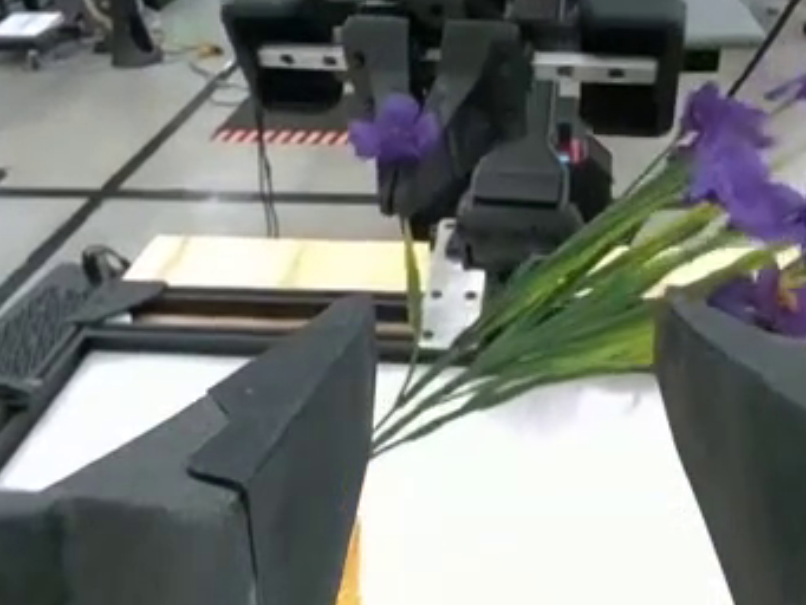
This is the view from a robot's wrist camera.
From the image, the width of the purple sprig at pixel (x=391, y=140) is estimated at twenty-nine millimetres.
